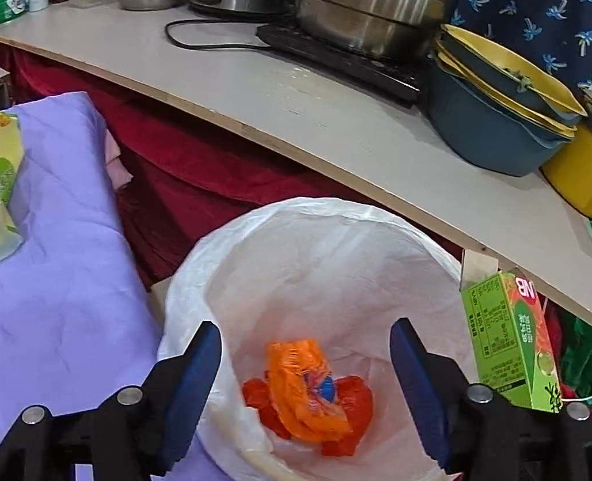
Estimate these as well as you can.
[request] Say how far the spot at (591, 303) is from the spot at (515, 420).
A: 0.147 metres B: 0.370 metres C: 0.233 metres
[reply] B
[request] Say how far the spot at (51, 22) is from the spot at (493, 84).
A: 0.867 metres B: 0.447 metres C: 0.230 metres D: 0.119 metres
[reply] A
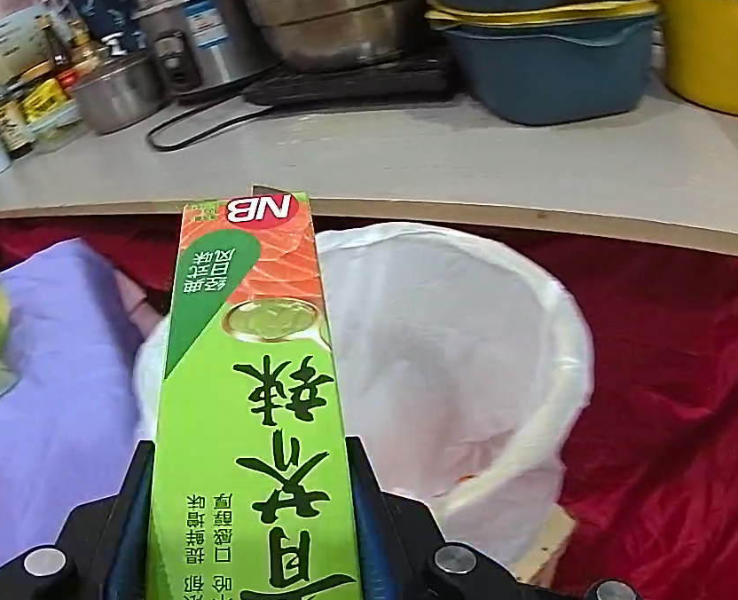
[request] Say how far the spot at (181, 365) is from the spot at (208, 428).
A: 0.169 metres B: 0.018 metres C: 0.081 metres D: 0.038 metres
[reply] B
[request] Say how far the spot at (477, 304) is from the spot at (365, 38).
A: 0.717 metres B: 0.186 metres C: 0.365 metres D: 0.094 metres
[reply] C
